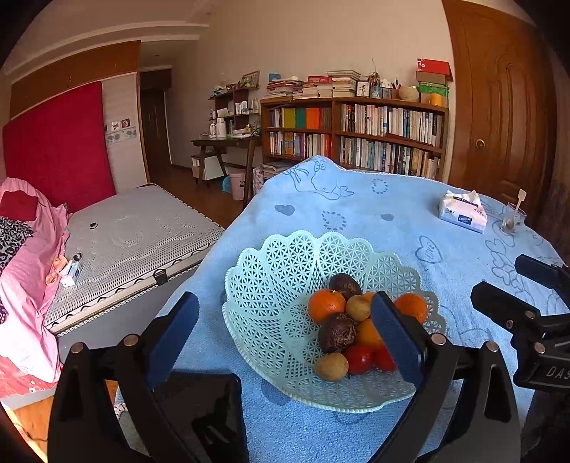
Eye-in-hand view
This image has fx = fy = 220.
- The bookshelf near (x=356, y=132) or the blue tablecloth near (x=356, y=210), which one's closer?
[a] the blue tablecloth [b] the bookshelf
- a
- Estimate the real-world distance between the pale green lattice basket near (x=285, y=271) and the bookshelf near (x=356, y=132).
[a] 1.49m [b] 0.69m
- a
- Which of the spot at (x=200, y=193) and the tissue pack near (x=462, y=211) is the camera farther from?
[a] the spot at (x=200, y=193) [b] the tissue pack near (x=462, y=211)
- a
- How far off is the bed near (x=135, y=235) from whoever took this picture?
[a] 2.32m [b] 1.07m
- b
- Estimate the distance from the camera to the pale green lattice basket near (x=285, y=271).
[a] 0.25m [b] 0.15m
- a
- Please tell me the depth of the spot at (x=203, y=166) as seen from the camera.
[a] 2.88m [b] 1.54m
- a
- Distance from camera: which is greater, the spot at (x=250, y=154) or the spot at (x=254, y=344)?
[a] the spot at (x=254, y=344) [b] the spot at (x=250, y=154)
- b
